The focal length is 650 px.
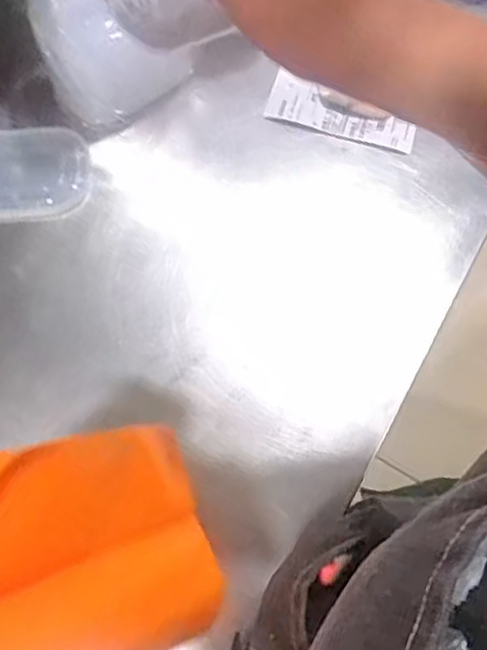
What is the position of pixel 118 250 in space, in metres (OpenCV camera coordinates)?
(-0.118, -0.069, 0.600)

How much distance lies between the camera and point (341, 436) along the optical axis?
54.8 centimetres

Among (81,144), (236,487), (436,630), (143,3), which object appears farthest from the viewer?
(81,144)

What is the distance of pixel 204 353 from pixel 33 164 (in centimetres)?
25.6

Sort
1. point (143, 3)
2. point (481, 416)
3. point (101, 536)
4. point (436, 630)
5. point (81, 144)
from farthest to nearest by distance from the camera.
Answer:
1. point (481, 416)
2. point (81, 144)
3. point (101, 536)
4. point (143, 3)
5. point (436, 630)

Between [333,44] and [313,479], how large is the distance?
0.366 metres

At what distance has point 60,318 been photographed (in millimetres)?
584

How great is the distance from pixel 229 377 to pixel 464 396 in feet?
2.726

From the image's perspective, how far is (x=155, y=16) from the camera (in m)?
0.286

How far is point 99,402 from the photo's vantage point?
554mm

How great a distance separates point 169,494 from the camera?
1.273ft

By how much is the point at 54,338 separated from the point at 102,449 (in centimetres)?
27.5

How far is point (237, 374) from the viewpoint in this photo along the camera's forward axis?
0.568 metres

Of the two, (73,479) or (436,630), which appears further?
(73,479)

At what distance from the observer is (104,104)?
24.59 inches

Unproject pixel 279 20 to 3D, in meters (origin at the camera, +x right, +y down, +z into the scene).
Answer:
(0.013, -0.117, 0.246)

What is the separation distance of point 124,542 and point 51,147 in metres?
0.422

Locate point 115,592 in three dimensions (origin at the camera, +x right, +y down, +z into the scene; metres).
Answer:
(-0.068, 0.141, 0.341)

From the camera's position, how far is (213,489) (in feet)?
1.731

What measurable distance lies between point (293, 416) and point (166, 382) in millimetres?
113

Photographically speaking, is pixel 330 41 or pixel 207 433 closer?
pixel 330 41

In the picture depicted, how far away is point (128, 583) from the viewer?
1.142ft
